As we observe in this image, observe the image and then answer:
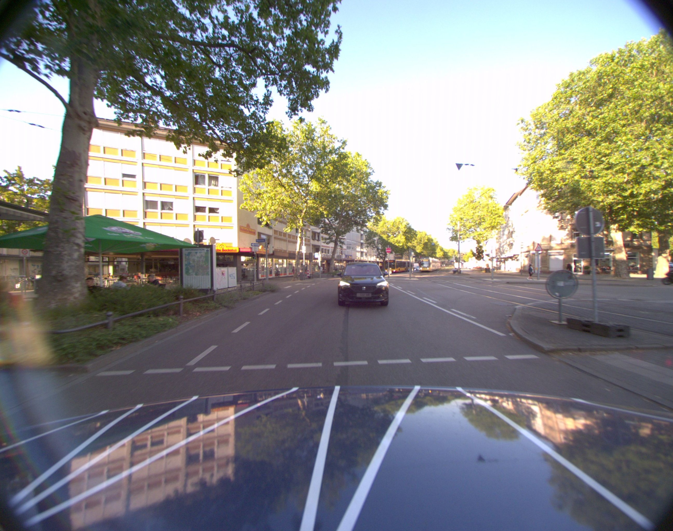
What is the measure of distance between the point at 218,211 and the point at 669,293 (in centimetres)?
3309

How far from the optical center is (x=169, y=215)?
23168 mm

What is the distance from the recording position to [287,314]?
8076 millimetres

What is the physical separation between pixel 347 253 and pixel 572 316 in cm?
5779

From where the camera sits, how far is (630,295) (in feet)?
40.2

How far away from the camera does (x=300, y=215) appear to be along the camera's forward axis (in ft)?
88.2

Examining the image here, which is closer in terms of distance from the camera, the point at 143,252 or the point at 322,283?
the point at 143,252

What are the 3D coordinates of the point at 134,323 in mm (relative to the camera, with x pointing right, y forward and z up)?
(-4606, 5354, -1261)

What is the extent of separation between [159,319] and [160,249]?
4383 millimetres

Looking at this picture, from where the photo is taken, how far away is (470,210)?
48.7 metres

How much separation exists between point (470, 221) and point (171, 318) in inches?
2164

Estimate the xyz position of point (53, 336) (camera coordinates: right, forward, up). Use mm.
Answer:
(-4964, 4132, -1201)

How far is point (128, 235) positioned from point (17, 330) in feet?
15.1

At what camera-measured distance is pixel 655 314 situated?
766cm

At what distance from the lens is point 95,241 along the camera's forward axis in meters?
6.36

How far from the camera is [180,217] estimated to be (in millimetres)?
23510

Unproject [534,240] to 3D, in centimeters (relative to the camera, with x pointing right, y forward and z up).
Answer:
(3178, 3815, 443)

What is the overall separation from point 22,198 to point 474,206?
6131cm

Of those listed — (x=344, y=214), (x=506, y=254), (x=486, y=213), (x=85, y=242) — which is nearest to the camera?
(x=85, y=242)

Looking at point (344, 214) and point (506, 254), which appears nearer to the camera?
point (344, 214)

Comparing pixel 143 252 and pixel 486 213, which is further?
pixel 486 213

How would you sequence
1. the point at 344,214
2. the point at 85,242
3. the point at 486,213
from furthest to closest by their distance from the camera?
1. the point at 486,213
2. the point at 344,214
3. the point at 85,242

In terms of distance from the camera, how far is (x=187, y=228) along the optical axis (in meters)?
23.7
